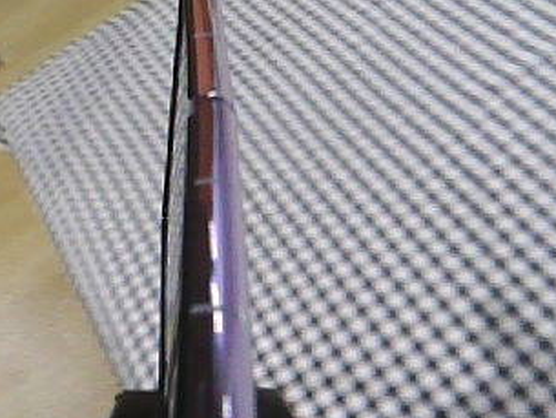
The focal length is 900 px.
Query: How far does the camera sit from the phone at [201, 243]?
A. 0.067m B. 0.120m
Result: B
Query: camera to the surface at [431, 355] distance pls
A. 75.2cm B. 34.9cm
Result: A
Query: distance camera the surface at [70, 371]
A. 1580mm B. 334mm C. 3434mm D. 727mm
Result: A
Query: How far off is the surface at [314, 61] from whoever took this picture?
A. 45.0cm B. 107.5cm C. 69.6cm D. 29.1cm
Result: B
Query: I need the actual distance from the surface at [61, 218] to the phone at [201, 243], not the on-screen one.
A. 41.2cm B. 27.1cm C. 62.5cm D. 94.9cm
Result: D
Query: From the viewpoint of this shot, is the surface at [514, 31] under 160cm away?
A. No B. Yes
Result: B
